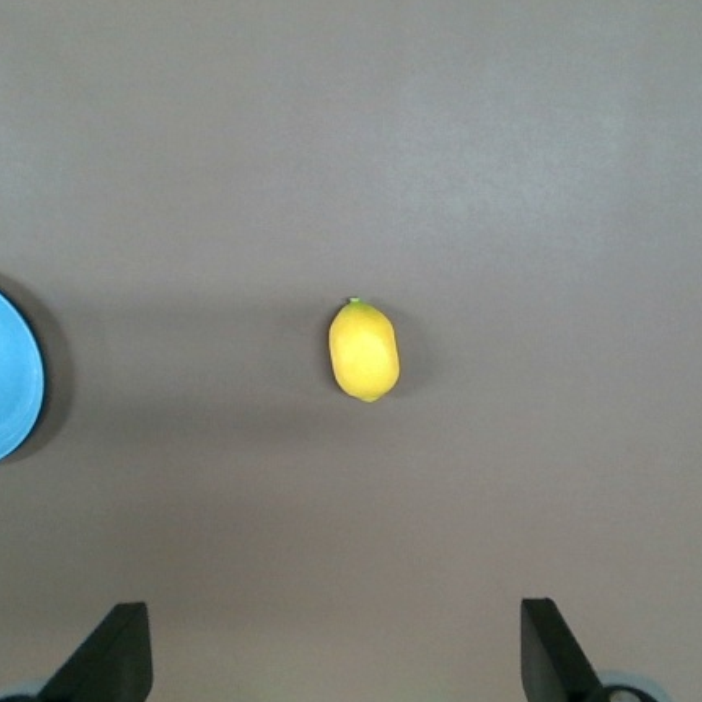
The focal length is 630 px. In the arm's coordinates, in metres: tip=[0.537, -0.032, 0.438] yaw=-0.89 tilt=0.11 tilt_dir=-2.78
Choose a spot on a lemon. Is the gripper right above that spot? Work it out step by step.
Lemon: pixel (362, 339)
Going straight down, the gripper lands at: (376, 347)
Offset right in the image ~ -0.013 m
Offset up in the image ~ 0.006 m
Image right, in the arm's axes = (cos(yaw), sin(yaw)) = (cos(-0.89), sin(-0.89)) = (0.629, -0.777)
Image up, in the arm's axes = (-sin(yaw), cos(yaw)) = (0.777, 0.629)
Move = offset right * image right + offset up * image up = -0.013 * (0.629, -0.777) + 0.006 * (0.777, 0.629) = (-0.004, 0.014) m
Target = tip + move = (0.537, -0.032) + (-0.004, 0.014) = (0.533, -0.018) m
Distance to move = sqrt((-0.004)**2 + 0.014**2) = 0.015 m
Lined up (within 0.02 m)? 0.015 < 0.02, so yes
